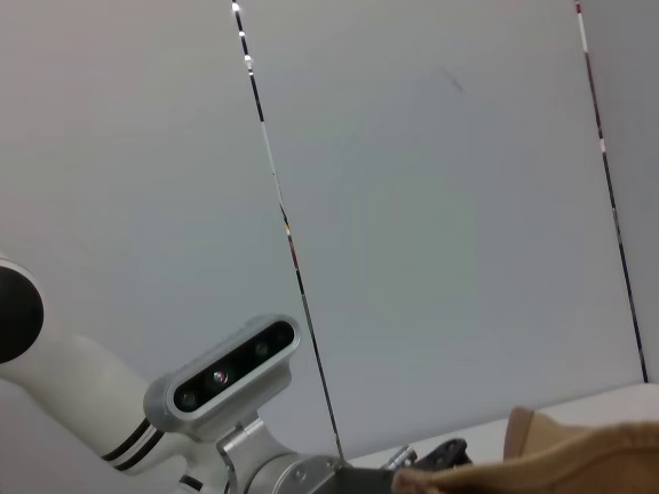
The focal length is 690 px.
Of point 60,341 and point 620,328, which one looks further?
point 620,328

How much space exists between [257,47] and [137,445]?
1.681 ft

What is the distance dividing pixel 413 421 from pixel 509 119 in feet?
1.33

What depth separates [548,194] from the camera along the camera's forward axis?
2.922 feet

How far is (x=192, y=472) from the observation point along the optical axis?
1.599 ft

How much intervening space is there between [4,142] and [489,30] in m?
0.59

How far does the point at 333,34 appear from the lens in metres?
0.83

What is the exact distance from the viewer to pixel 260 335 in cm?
39.2

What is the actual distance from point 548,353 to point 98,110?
638 millimetres

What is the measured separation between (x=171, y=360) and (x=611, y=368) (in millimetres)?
575

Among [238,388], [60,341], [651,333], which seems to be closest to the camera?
[238,388]

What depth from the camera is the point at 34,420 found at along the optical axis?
82.3 centimetres

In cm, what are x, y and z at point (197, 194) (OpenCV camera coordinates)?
(-15.8, -6.2, 83.0)

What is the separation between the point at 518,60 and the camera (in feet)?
2.84

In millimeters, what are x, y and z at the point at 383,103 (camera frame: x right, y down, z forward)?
(67, -176, 850)

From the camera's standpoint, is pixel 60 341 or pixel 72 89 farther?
pixel 72 89

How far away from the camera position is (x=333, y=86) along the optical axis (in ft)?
2.75

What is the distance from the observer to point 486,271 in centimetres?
89.1

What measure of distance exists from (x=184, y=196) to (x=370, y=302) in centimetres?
26.4

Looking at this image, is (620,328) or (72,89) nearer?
(72,89)

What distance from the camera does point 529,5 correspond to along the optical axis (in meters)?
0.86

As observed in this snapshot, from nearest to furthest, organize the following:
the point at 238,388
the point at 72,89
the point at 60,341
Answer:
the point at 238,388, the point at 60,341, the point at 72,89

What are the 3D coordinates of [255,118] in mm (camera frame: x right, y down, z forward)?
(-88, -154, 830)
